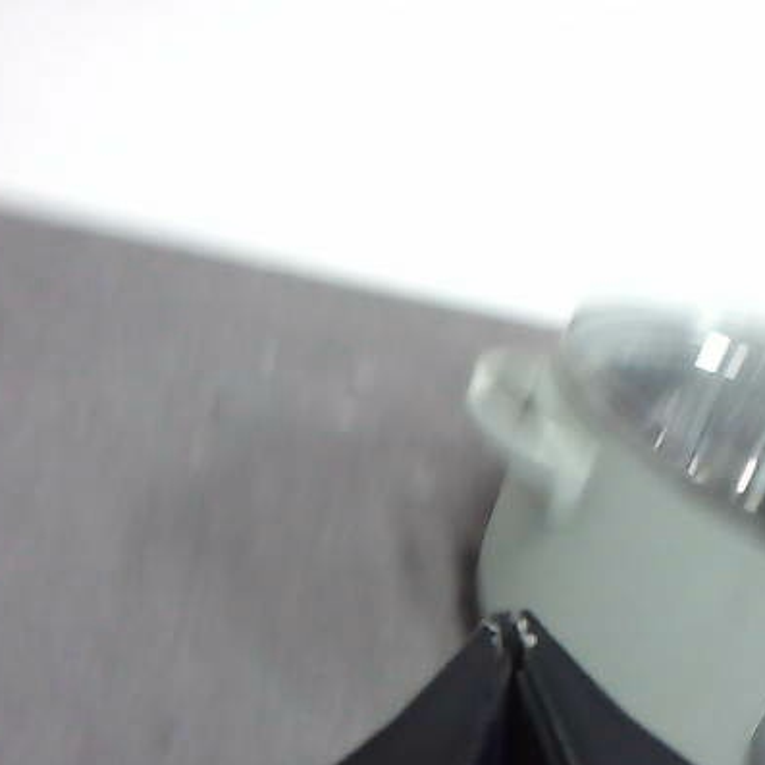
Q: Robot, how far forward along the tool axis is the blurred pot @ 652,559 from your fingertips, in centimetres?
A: 14.8 cm
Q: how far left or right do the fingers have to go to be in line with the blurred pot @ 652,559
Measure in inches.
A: right by 1.9 in
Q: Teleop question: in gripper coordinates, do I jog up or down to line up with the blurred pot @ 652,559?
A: down
